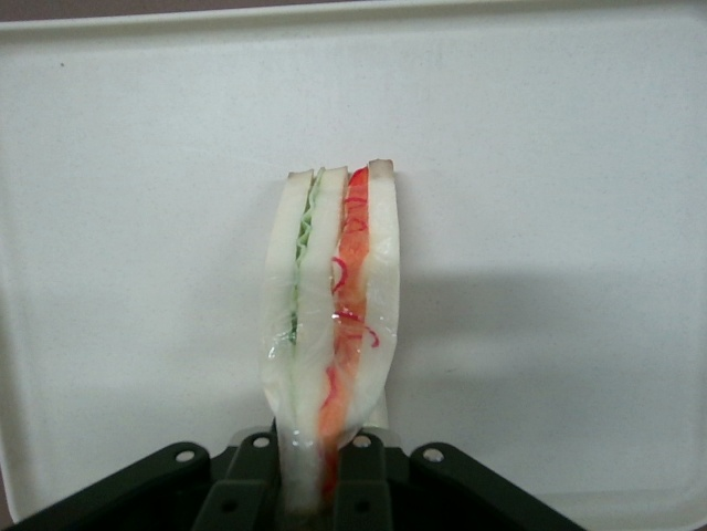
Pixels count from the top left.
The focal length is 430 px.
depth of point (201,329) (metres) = 0.219
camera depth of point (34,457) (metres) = 0.230
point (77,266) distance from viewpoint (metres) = 0.214
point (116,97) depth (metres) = 0.202
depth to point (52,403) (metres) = 0.225
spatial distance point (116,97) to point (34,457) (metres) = 0.194
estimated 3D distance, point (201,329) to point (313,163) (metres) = 0.101
